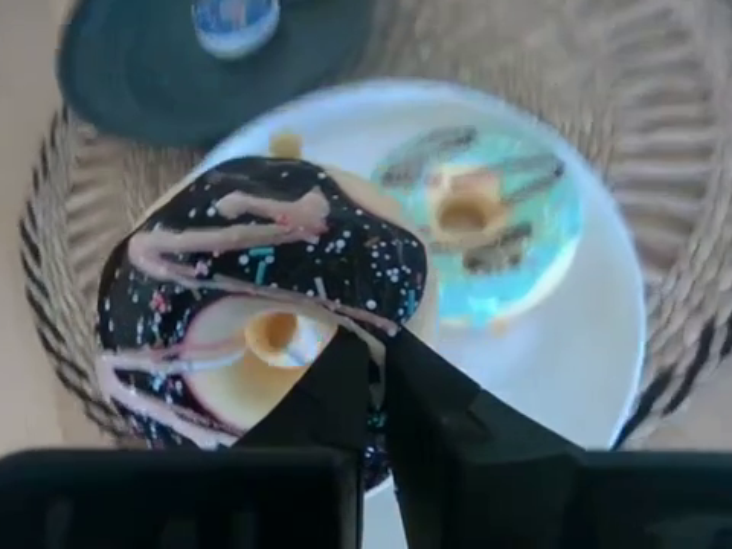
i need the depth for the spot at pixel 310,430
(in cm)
approximately 6.3 centimeters
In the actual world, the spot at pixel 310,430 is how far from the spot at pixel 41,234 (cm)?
approximately 26.7 centimeters
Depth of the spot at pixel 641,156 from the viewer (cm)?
approximately 21.9 centimeters
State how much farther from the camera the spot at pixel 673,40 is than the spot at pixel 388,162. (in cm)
approximately 3.5 centimeters
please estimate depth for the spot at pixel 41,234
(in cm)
approximately 26.1 centimeters
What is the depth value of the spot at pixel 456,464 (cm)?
approximately 6.2 centimeters
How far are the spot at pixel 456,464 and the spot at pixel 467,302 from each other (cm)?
approximately 12.0 centimeters
